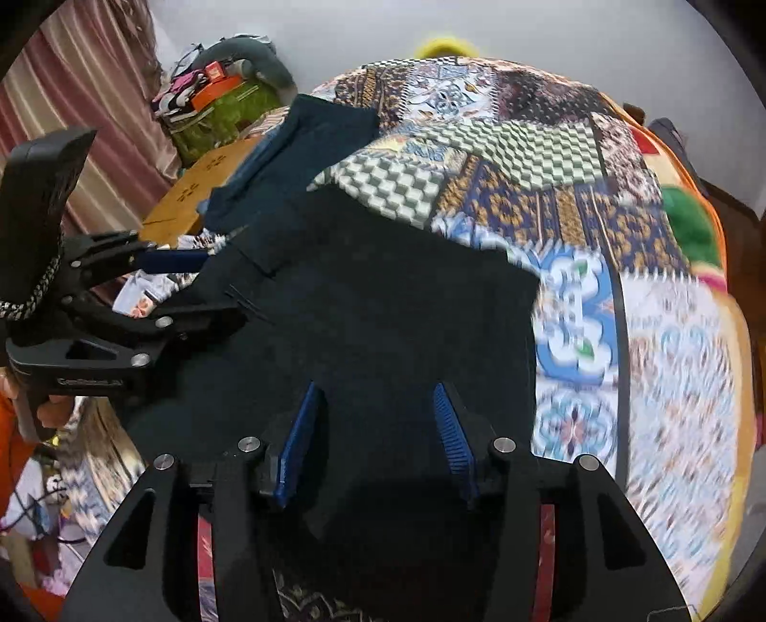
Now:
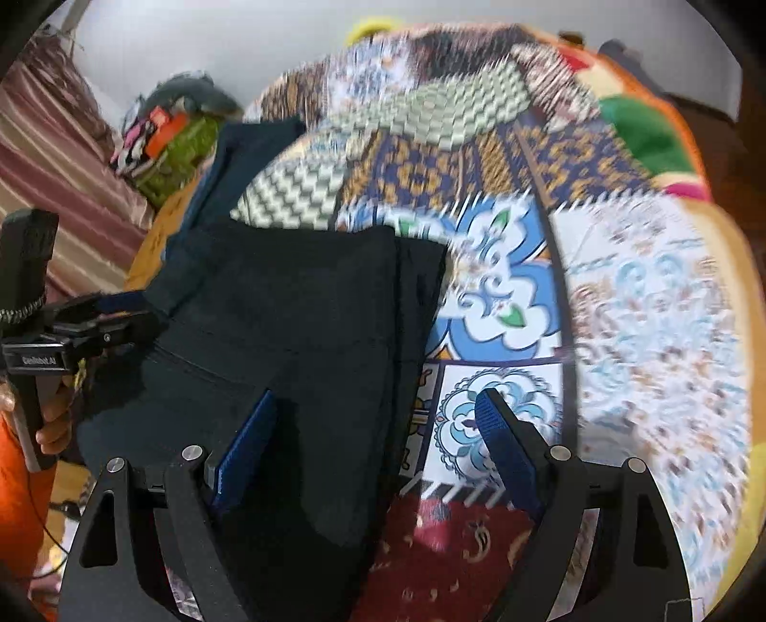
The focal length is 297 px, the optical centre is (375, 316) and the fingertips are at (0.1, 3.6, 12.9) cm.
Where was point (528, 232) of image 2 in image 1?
[600, 285]
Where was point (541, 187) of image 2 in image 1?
[610, 250]
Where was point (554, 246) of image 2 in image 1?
[620, 302]
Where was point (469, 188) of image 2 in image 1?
[549, 233]
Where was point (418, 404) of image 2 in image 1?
[515, 404]
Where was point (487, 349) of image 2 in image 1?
[565, 369]
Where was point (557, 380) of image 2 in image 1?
[615, 401]
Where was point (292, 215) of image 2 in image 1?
[387, 206]
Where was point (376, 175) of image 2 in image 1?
[471, 195]
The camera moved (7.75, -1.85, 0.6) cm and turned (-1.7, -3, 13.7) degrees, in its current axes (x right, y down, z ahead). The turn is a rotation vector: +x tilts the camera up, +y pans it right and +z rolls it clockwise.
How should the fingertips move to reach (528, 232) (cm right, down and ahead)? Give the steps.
Same point in image 1: (600, 285)
Lens distortion: too large to triangulate
Depth by eye ~ 16.6 cm
Right of the camera ~ 9.8 cm
Down from the camera ~ -5.3 cm
Offset = (right, down, depth) - fingertips = (9.8, -5.3, 16.6) - (0.1, 3.6, 12.9) = (9.7, -8.9, 3.7) cm
If I closed now, would that point be between the fingertips? no
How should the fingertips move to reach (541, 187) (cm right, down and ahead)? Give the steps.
Same point in image 1: (610, 250)
Lens distortion: too large to triangulate
Depth by eye ~ 18.0 cm
Right of the camera ~ 12.3 cm
Down from the camera ~ -9.6 cm
Offset = (right, down, depth) - fingertips = (12.3, -9.6, 18.0) - (0.1, 3.6, 12.9) = (12.2, -13.2, 5.1) cm
If I closed now, would that point be between the fingertips? no
